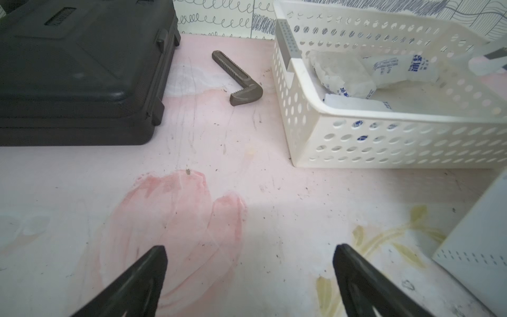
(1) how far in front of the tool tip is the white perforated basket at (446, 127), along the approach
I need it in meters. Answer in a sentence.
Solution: To be level with the white perforated basket at (446, 127), the gripper must still advance 0.073 meters.
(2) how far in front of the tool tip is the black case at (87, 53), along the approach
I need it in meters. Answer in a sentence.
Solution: To be level with the black case at (87, 53), the gripper must still advance 0.114 meters.
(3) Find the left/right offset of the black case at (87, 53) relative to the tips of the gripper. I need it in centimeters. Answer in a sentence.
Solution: Measured left/right from the fingertips, the black case at (87, 53) sits 14.2 centimeters to the left.
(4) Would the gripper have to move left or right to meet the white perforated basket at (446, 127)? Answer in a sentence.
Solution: To reach the white perforated basket at (446, 127), the hand has to go right.
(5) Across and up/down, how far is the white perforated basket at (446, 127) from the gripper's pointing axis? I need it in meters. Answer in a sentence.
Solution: In the end effector's frame, pointing the fingers straight at the white perforated basket at (446, 127) calls for a shift of 0.157 meters to the right and 0.042 meters up.
